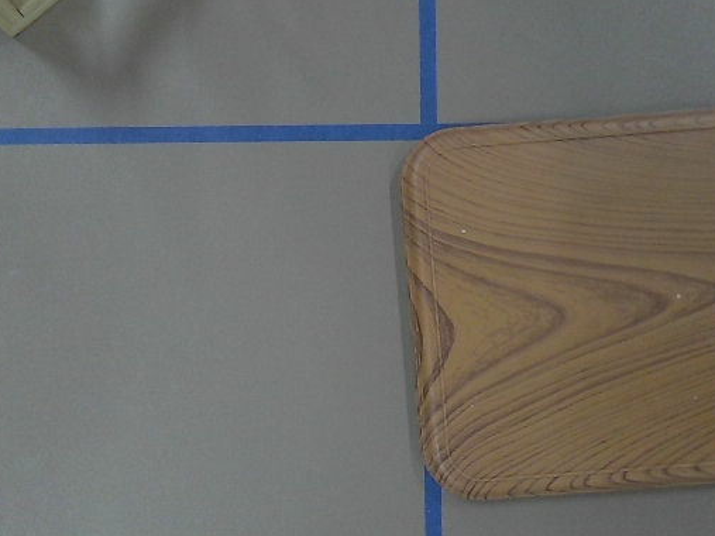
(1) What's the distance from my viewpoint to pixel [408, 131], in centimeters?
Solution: About 40.0 cm from the camera.
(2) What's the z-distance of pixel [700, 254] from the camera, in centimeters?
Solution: The camera is 38.5 cm from pixel [700, 254].
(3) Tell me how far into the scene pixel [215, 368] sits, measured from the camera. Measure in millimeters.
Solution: Looks like 384 mm.
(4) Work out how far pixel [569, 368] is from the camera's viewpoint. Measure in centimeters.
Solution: 37.7 cm or so.
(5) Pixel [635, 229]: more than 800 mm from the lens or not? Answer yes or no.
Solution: no
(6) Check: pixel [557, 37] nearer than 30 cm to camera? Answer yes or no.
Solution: no
